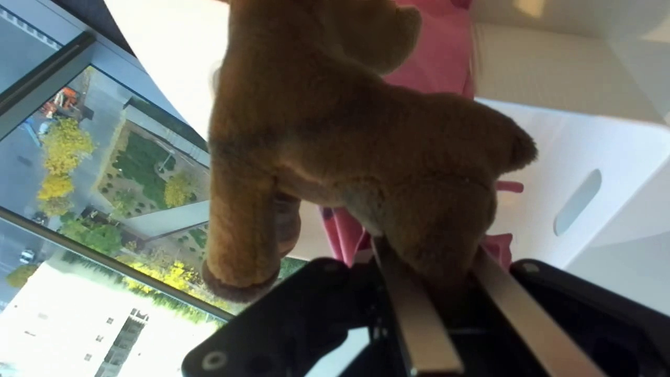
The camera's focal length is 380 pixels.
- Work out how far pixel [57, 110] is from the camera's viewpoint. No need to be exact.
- around 1.7 m
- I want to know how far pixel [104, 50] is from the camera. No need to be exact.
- around 1.8 m
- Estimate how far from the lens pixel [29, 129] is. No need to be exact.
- around 1.6 m
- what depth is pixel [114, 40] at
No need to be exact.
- around 1.8 m
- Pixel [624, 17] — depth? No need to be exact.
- around 0.4 m
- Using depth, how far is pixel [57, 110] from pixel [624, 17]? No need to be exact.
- around 2.0 m
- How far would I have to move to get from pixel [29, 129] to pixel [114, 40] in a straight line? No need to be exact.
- around 0.6 m
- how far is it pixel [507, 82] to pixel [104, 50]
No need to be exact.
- around 2.1 m
